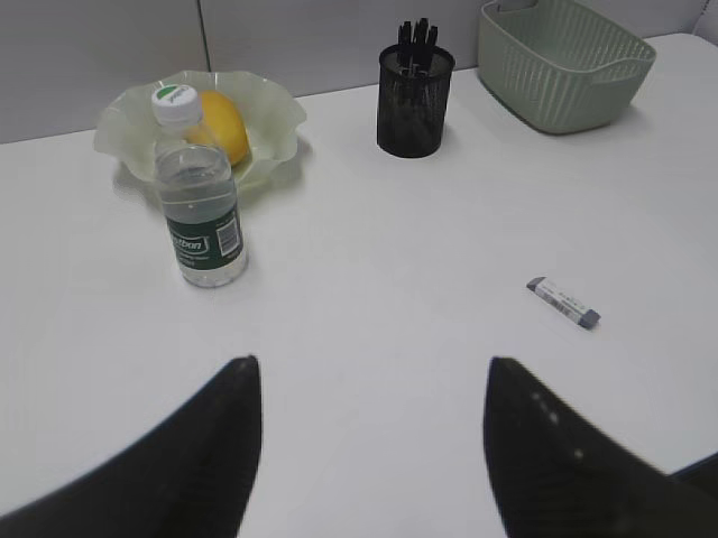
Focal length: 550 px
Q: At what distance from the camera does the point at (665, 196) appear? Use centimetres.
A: 59.9cm.
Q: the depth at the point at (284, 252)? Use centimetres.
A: 51.7cm.
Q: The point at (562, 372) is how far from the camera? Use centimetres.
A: 43.4cm.
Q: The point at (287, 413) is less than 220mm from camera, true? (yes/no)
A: No.
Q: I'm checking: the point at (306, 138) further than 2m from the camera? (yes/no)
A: No.
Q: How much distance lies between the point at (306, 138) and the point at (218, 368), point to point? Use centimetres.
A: 32.5cm.
